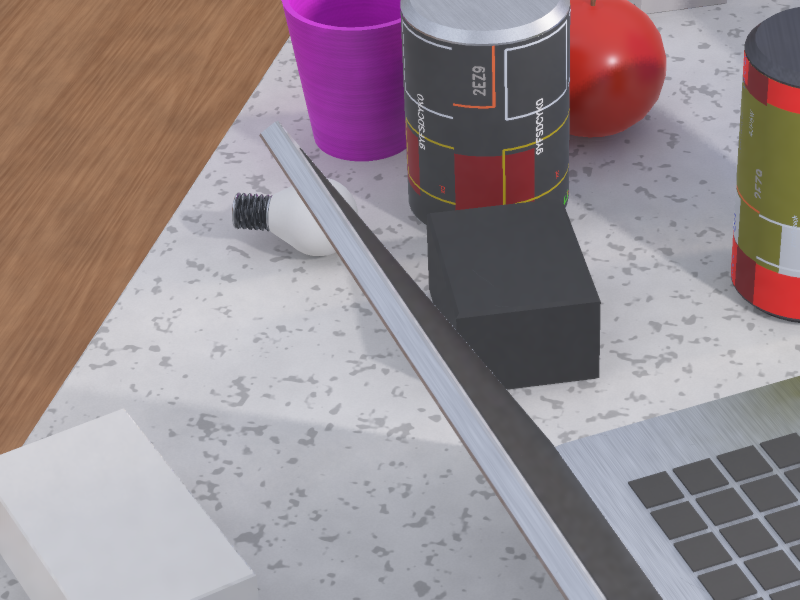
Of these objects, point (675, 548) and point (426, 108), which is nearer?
point (675, 548)

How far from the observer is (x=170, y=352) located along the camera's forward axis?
958mm

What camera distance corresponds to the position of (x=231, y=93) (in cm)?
244.6

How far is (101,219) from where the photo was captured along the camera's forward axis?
2256 millimetres

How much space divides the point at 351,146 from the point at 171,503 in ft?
0.968

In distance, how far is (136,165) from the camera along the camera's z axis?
2.336 meters

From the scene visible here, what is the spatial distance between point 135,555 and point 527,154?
0.286 metres

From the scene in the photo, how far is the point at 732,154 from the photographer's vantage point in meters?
1.067

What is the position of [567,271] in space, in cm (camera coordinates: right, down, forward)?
(6.9, -1.2, 92.2)

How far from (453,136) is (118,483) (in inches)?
9.47

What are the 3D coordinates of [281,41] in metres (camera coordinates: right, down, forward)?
(-0.134, -0.292, 2.535)

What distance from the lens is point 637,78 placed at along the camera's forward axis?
1.047m

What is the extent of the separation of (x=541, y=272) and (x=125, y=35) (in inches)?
67.07

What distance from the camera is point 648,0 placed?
1174mm

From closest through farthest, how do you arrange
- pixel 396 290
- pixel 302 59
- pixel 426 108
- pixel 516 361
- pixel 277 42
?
1. pixel 396 290
2. pixel 516 361
3. pixel 426 108
4. pixel 302 59
5. pixel 277 42

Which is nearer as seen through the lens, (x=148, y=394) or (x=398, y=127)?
(x=148, y=394)

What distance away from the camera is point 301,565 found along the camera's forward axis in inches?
33.36
